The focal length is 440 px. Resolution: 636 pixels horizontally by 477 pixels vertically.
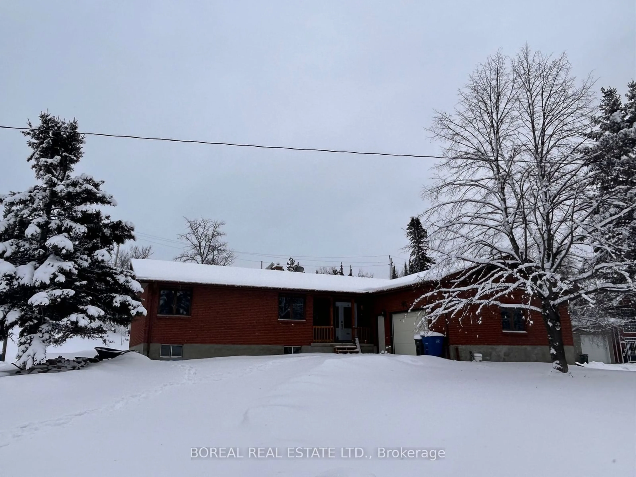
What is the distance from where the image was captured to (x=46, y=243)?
1245 cm

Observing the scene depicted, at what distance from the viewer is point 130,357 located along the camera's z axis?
15.4 m

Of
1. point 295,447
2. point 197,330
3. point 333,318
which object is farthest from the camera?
point 333,318

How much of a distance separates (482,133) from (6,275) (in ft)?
48.0

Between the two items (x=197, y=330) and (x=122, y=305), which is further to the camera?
(x=197, y=330)

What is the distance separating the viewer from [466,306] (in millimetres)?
17375

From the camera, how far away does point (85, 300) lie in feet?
42.9

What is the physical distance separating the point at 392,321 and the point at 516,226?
9.67 m

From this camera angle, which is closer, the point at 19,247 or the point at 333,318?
the point at 19,247

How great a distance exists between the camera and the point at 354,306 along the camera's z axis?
22.2 meters

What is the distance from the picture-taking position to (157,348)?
18.4 m

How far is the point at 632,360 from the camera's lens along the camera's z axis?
34.7m

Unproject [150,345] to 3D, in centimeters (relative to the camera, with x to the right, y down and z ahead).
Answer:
(-699, 446, 1828)

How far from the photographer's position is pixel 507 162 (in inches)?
506

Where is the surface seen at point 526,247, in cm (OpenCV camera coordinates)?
(593, 25, 1248)

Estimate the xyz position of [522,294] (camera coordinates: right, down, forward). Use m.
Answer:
(7.91, 2.15, 16.94)

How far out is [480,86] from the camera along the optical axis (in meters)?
14.3

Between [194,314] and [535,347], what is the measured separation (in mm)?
15078

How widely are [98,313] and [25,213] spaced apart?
3.69 meters

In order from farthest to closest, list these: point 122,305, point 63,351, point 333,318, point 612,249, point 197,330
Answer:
1. point 63,351
2. point 333,318
3. point 197,330
4. point 122,305
5. point 612,249

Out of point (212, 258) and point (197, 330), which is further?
point (212, 258)

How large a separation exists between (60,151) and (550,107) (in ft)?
50.0

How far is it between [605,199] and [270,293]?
14.1 m
